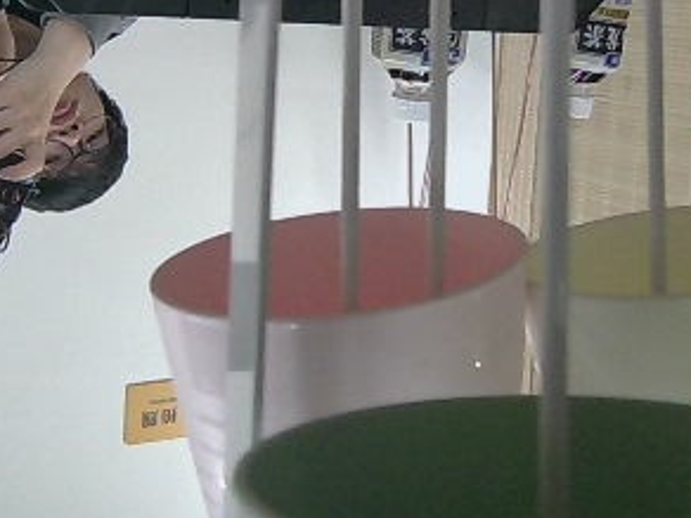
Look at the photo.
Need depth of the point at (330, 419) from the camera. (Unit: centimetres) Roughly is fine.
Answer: Maybe 17 cm.
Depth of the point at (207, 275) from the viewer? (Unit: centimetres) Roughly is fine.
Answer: The depth is 22 cm.
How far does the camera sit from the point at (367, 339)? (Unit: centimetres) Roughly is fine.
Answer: Close to 19 cm.
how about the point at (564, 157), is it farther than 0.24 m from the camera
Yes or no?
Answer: no
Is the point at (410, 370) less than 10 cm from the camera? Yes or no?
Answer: no
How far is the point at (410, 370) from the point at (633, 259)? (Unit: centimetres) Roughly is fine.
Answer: Around 7 cm, point to point.
